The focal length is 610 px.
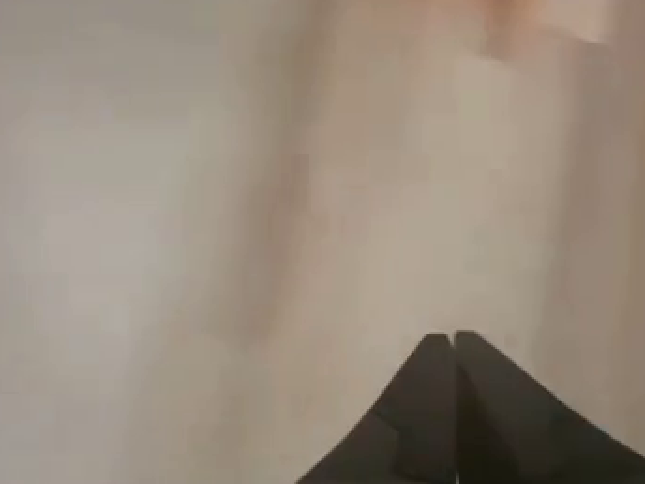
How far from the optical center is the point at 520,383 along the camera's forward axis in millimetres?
81

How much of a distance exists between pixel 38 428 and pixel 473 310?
15.6 centimetres

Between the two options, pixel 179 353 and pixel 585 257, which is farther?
pixel 585 257

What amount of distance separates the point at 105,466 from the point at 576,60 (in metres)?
0.250

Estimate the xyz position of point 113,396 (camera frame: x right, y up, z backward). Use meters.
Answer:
(-0.067, -0.050, -0.205)

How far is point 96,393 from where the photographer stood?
0.670ft

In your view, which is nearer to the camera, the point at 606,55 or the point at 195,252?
the point at 195,252

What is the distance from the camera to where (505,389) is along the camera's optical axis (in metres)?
0.079

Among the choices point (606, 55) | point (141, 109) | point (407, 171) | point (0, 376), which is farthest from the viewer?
point (606, 55)

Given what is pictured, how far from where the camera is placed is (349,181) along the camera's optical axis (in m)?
0.235

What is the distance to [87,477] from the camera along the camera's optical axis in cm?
20.0

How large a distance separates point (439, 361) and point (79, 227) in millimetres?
156

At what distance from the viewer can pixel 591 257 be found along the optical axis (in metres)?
0.257

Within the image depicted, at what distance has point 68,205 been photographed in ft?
0.693

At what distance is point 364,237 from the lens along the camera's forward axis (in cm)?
23.3

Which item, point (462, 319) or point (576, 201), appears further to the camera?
point (576, 201)

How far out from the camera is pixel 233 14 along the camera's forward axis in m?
0.234

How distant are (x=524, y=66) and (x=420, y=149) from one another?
0.065 metres

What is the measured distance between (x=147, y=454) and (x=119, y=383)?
25mm

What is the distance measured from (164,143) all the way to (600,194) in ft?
0.604

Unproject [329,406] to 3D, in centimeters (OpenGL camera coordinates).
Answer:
(0.3, -5.9, -22.1)

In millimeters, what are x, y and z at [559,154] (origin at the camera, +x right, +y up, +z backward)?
(104, 38, -260)

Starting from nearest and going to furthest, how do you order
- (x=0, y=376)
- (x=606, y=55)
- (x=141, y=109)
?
(x=0, y=376) → (x=141, y=109) → (x=606, y=55)
